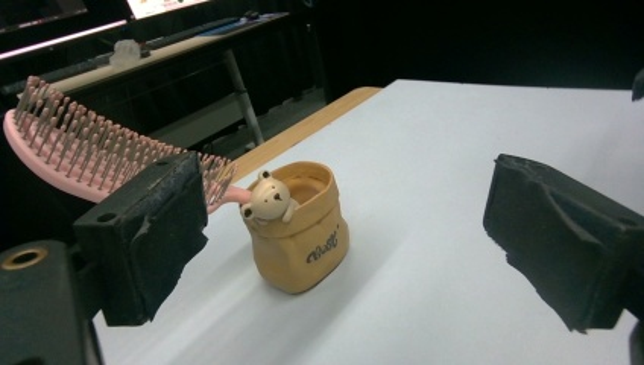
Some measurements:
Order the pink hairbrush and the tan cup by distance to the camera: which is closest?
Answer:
pink hairbrush
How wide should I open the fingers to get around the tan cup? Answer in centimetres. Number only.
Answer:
7.4
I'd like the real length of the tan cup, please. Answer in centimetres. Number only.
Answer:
10.4
